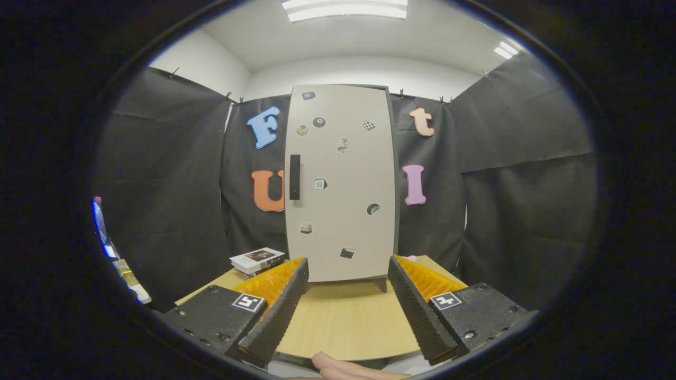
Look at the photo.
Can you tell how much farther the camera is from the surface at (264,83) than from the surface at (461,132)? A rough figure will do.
31 cm
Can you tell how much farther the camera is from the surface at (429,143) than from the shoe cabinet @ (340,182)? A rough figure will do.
58 cm
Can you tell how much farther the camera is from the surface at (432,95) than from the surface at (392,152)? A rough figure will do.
61 cm
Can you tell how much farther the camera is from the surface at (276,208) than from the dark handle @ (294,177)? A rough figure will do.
53 cm
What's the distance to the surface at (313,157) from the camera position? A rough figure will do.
50 cm
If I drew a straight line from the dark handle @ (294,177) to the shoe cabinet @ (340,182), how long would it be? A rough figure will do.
14 cm
